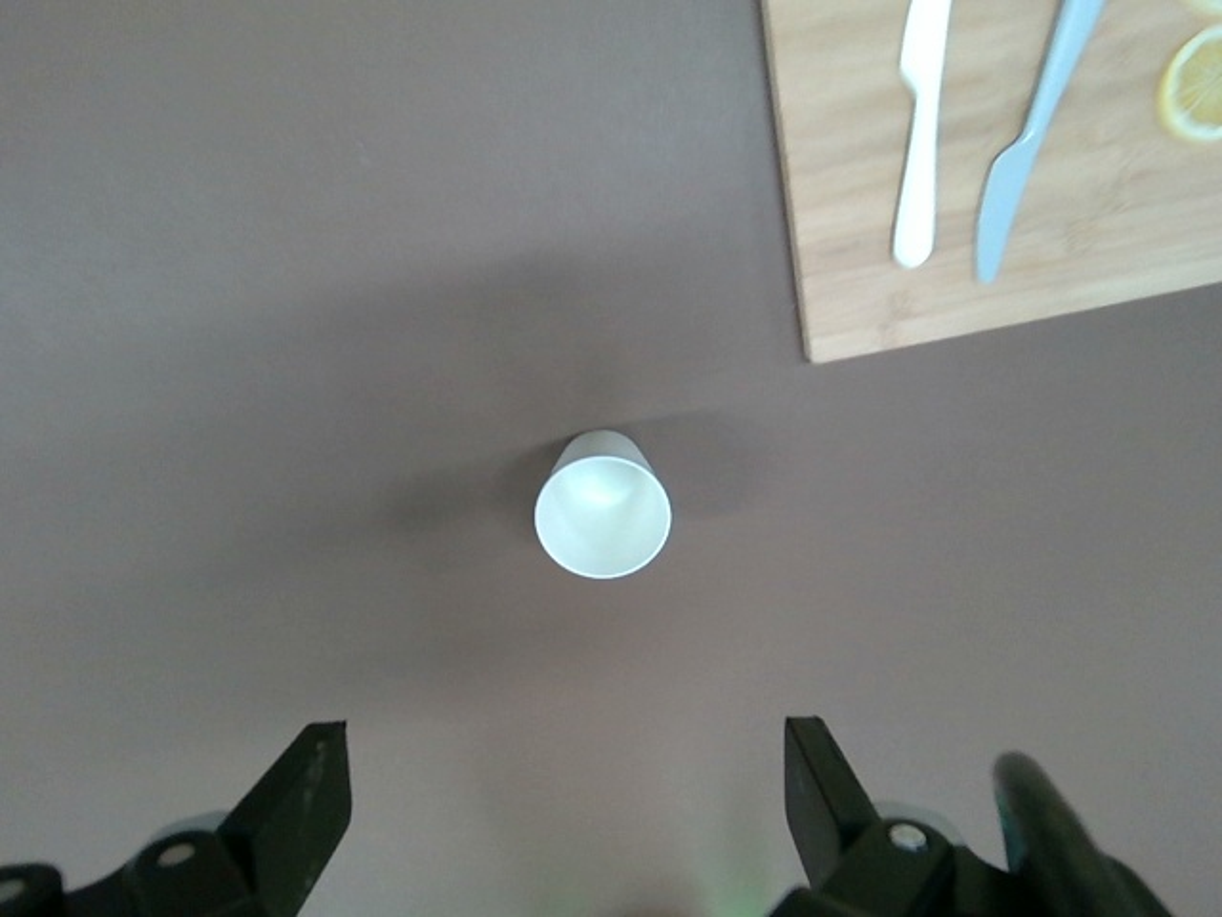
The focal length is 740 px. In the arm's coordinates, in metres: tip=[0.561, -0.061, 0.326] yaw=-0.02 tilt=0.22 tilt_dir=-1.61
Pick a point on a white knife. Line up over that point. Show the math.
White knife: pixel (923, 56)
Spot straight below the gripper: (594, 382)
Error right in the picture ≈ 0.186 m
Error up in the picture ≈ 0.186 m
Picture right, in the arm's axes = (cos(yaw), sin(yaw)) = (cos(-0.02), sin(-0.02)) = (1.000, -0.020)
Picture up, in the arm's axes = (-sin(yaw), cos(yaw)) = (0.020, 1.000)
Move = error right × picture right + error up × picture up = 0.186 × (1.000, -0.020) + 0.186 × (0.020, 1.000) = (0.190, 0.182) m
New position = tip + move = (0.561, -0.061) + (0.190, 0.182) = (0.751, 0.121) m
Length of the move = √(0.190² + 0.182²) = 0.263 m
Lined up already (within 0.02 m)? 0.263 ≥ 0.02, so no
